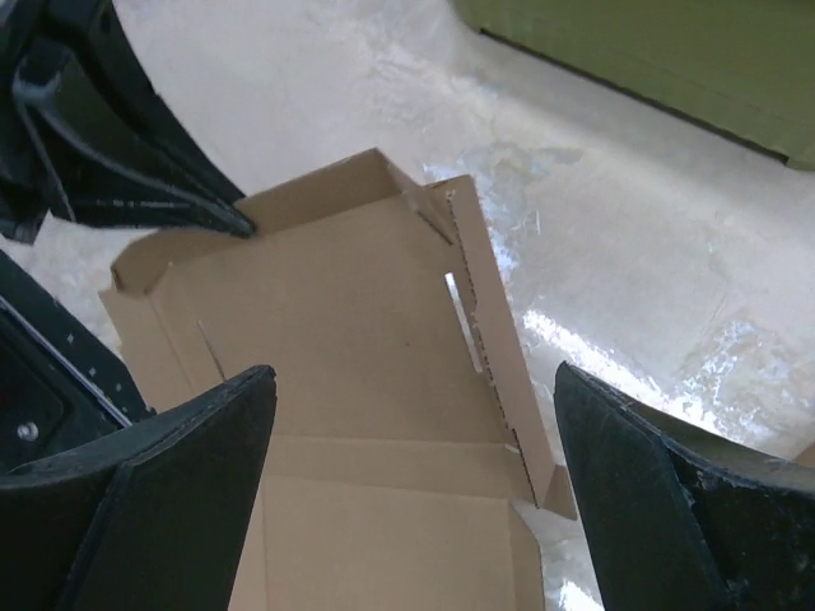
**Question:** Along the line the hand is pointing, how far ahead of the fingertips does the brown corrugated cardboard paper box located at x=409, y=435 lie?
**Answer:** 4.4 centimetres

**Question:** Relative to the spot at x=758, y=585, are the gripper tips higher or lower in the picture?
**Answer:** higher

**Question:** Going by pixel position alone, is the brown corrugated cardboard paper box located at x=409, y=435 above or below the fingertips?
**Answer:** below

